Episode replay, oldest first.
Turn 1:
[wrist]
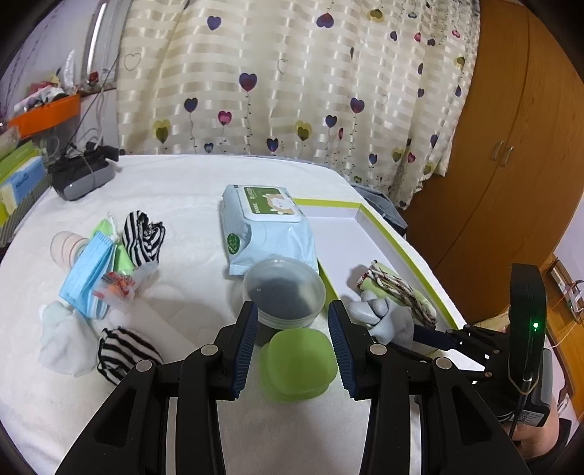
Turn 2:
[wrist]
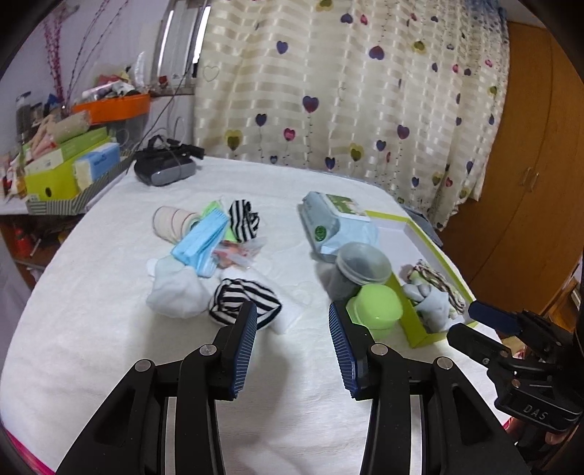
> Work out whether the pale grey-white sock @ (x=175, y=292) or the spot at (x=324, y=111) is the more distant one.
the spot at (x=324, y=111)
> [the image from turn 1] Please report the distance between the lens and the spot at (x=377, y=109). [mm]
713 millimetres
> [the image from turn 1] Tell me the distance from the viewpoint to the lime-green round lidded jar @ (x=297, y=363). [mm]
134 millimetres
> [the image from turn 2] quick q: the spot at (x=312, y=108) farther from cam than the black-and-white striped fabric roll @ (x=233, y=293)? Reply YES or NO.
YES
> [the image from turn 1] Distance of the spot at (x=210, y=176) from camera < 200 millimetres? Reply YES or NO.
NO
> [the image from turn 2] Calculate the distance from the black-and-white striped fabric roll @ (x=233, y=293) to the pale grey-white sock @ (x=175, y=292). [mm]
58 millimetres
